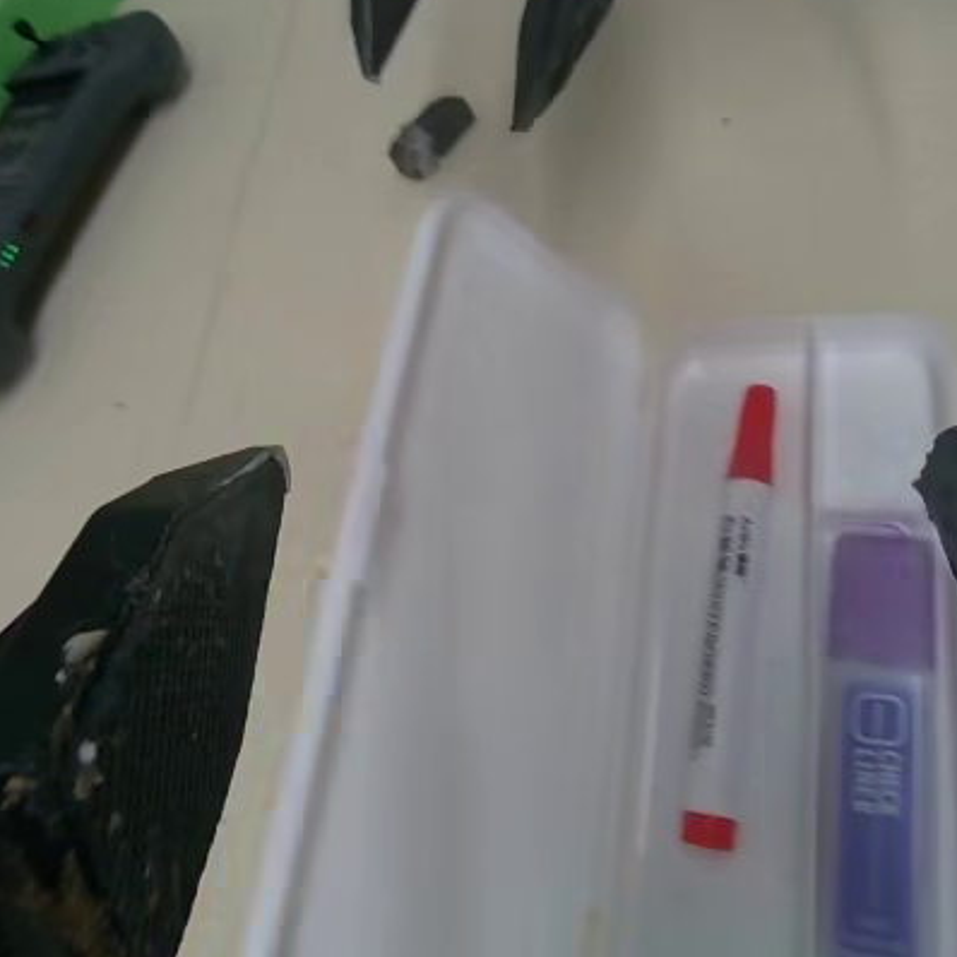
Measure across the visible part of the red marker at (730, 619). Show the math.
Real span ≈ 13.0 cm
Edges: (707, 846), (754, 384)
Span in the image = √((754 − 707)² + (846 − 384)²) = 464 px
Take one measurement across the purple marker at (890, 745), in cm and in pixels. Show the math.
Real span ≈ 2.4 cm
Edges: (828, 745), (929, 745)
Span in the image = 929 − 828 = 101 px
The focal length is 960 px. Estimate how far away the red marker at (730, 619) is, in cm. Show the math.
Depth = focal length × real span / span in the image = 960 × 13.0 / 464 = 26.9 cm
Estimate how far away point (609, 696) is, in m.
0.266
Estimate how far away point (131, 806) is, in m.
0.063
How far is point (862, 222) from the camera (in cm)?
32.3
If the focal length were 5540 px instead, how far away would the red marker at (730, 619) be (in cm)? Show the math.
Depth = focal length × real span / span in the image = 5540 × 13.0 / 464 = 155.2 cm
